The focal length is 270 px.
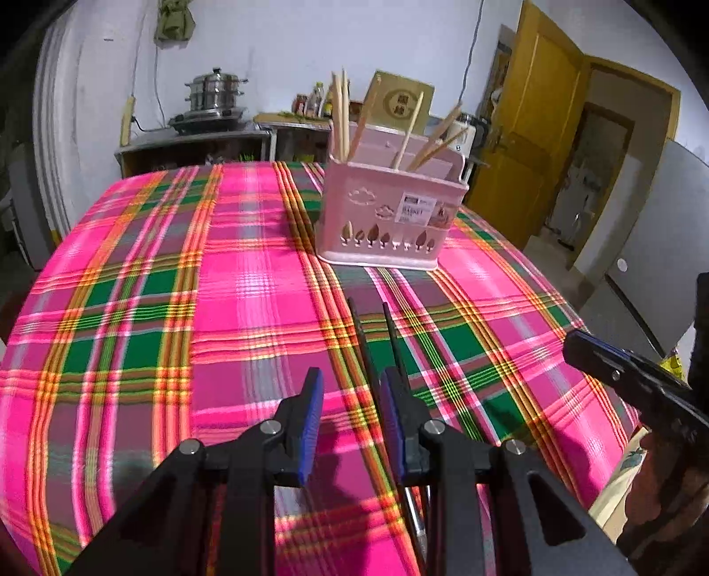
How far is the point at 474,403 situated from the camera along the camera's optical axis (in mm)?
191

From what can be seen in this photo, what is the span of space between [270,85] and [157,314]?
1509 millimetres

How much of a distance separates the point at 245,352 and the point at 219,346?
0.021 meters

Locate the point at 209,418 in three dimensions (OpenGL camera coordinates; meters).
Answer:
(-0.089, -0.073, -0.146)

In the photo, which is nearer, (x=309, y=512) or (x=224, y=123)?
(x=309, y=512)

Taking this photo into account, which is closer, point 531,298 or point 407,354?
point 407,354

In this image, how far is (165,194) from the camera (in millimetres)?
353

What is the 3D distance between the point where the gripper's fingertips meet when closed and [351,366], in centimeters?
7.0

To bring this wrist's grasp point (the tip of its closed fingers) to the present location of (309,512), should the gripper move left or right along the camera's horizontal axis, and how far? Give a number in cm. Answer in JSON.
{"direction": "left", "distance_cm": 2.2}

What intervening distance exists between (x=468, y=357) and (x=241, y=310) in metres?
0.201

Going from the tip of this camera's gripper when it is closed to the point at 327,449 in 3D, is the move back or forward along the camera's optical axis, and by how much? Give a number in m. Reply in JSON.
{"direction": "forward", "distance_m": 0.020}

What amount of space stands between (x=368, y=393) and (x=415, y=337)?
0.073 metres

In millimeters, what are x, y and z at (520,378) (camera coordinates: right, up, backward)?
(162, -70, -217)

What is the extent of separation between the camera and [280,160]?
4.195ft

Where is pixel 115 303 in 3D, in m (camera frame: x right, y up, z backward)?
(-0.222, 0.001, -0.187)

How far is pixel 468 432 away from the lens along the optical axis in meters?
0.172

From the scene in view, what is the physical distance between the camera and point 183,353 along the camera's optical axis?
17.4 centimetres

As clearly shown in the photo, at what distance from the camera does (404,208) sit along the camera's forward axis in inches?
10.03

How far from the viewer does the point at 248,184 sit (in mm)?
415

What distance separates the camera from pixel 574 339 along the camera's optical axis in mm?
120

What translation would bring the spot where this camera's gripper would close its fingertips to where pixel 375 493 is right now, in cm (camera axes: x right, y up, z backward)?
(1.5, -7.7, -0.3)

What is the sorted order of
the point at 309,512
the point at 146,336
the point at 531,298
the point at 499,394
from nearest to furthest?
the point at 309,512 < the point at 146,336 < the point at 499,394 < the point at 531,298

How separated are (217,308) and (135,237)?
19.1cm

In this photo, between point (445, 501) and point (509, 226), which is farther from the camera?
point (509, 226)

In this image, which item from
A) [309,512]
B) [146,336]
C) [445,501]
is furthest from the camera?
[146,336]

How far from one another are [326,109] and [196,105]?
70.9 cm

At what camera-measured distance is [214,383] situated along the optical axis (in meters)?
0.164
